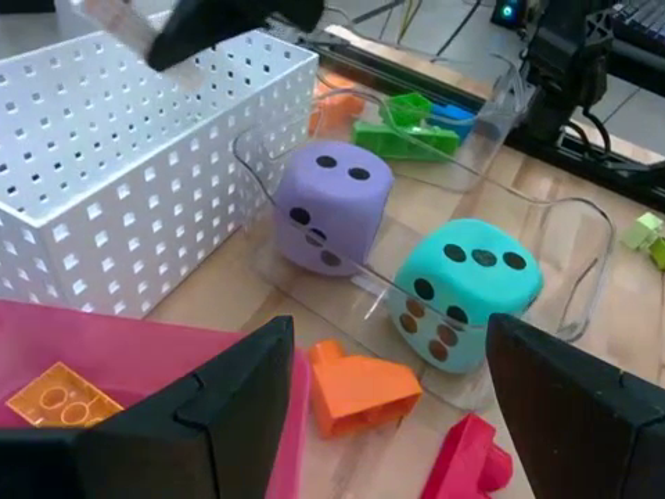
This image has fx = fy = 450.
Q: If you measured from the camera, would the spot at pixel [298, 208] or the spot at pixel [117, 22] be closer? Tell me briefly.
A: It looks like the spot at pixel [117, 22] is nearer.
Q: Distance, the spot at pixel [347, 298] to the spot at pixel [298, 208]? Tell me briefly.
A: Approximately 86 millimetres.
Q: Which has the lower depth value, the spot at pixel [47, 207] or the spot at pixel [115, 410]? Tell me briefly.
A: The spot at pixel [115, 410] is closest.
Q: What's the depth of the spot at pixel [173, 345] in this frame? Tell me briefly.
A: The camera is 255 millimetres from the spot at pixel [173, 345].
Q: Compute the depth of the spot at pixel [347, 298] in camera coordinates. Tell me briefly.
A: I'd say 367 millimetres.
